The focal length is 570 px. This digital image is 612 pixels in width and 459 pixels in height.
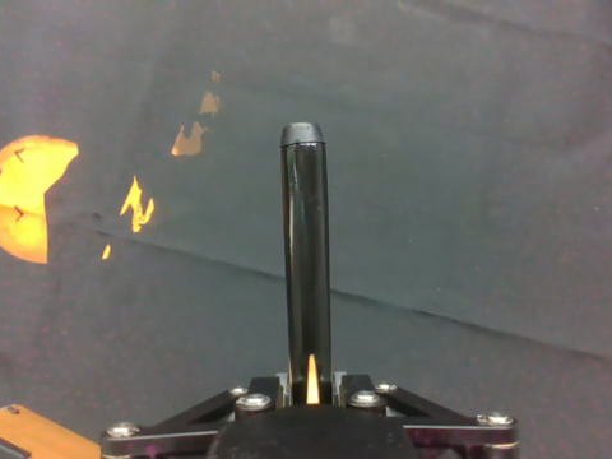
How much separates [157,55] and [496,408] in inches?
12.33

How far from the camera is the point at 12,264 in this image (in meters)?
0.351

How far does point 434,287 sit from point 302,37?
0.189 meters

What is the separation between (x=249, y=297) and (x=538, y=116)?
9.16 inches

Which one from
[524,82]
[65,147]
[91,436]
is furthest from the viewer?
[524,82]

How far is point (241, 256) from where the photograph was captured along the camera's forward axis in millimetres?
363

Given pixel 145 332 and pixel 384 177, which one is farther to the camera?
pixel 384 177

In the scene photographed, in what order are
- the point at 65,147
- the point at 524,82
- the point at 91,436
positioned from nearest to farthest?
1. the point at 91,436
2. the point at 65,147
3. the point at 524,82

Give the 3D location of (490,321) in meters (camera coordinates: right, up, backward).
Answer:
(0.118, -0.059, -0.368)

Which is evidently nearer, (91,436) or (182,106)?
(91,436)

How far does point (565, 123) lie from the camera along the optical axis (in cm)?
39.5

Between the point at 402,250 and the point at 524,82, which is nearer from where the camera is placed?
the point at 402,250

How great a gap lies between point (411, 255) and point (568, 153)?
133mm

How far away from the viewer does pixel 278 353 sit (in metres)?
0.355

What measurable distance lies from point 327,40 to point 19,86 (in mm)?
199

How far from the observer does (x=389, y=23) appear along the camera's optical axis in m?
0.396

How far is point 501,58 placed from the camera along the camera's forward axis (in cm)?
39.9

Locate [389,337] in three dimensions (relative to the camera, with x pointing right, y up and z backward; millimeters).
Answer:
(53, -68, -361)

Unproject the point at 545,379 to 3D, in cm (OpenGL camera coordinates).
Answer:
(15.2, -9.5, -36.4)

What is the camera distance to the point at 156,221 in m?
0.362

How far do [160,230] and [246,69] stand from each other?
0.120 m

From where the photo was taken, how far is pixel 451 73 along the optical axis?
39.5 cm

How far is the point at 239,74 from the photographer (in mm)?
382
